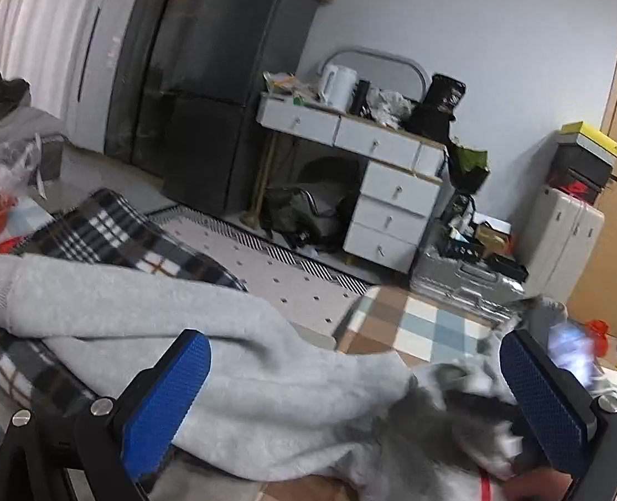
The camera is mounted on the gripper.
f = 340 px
**depth check: the spot at pixel (347, 353) vs the spot at pixel (469, 26), which is farther**
The spot at pixel (469, 26).

**How much distance lies between the spot at pixel (602, 186) and the spot at pixel (347, 353), point to point, in millimetres? No need to be exact. Say it as you would aloud.**
One thousand five hundred thirty-four millimetres.

**If I'm looking through this camera, how far away is the spot at pixel (571, 386), in millimetres? No need to be exact. Say it as you would aloud.**
Sixty-three millimetres.

